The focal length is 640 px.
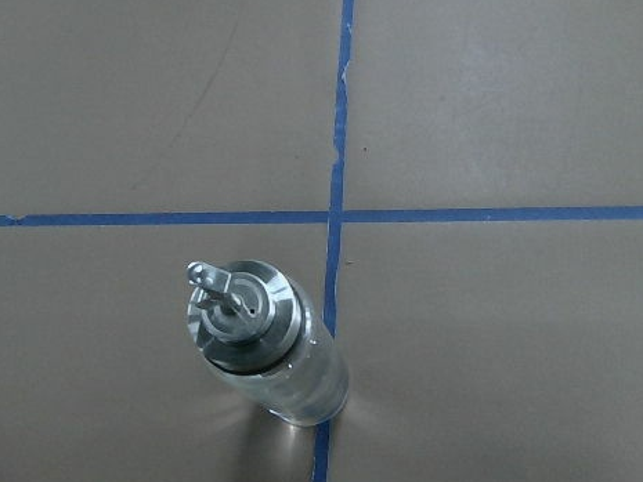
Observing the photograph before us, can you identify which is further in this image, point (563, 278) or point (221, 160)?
point (221, 160)

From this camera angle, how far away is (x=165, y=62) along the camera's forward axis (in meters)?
0.57

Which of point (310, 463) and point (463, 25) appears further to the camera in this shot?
point (463, 25)

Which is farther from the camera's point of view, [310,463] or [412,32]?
[412,32]

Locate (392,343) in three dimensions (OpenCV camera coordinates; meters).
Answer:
(0.049, 0.071, 0.443)

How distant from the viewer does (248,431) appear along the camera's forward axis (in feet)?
1.43

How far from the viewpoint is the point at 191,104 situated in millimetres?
545

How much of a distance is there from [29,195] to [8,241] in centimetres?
4.2

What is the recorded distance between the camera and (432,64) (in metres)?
0.53

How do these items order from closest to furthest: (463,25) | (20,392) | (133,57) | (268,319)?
1. (268,319)
2. (20,392)
3. (463,25)
4. (133,57)

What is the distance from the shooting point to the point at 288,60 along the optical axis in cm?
54.8

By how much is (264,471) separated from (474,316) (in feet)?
0.58

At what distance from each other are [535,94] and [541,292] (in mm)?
162

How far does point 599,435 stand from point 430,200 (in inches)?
7.75

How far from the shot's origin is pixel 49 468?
44.4cm

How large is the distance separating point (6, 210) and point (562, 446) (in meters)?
0.46

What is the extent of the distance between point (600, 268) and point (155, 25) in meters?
0.43

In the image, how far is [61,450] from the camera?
0.45 m

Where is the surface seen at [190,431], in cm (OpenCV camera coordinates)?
(-9.1, 13.2, 44.0)

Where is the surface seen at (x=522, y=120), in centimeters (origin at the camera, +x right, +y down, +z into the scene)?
(15.4, -9.3, 49.4)

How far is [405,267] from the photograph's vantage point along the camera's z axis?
463 mm

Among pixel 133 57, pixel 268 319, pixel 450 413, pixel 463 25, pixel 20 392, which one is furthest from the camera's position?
pixel 133 57

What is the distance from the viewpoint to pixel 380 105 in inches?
20.36
